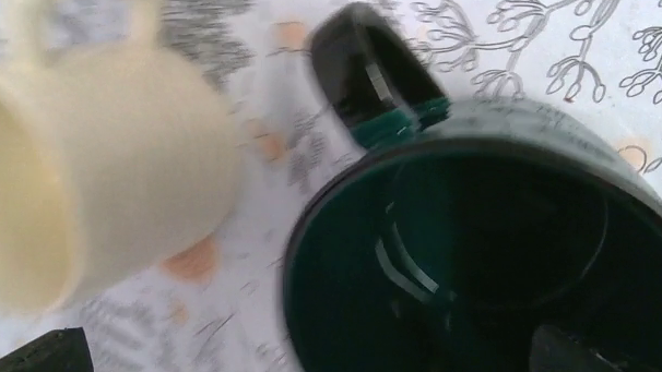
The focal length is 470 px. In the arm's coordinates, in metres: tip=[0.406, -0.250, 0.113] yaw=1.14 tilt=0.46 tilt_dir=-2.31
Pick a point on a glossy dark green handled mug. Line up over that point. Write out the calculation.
Glossy dark green handled mug: pixel (510, 280)
Spot straight below the gripper: (408, 211)
Gap right in the image ≈ 0.036 m
Gap up in the image ≈ -0.022 m
Image right, in the arm's axes = (cos(yaw), sin(yaw)) = (cos(1.14), sin(1.14)) = (0.418, 0.909)
Image up, in the arm's axes = (-sin(yaw), cos(yaw)) = (-0.909, 0.418)
Move = gap right × image right + gap up × image up = 0.036 × (0.418, 0.909) + (-0.022) × (-0.909, 0.418) = (0.035, 0.024) m
Target = tip + move = (0.406, -0.250) + (0.035, 0.024) = (0.441, -0.226) m
Length of the move = √(0.035² + 0.024²) = 0.042 m
Lined up to begin with (within 0.02 m)? 0.042 ≥ 0.02, so no
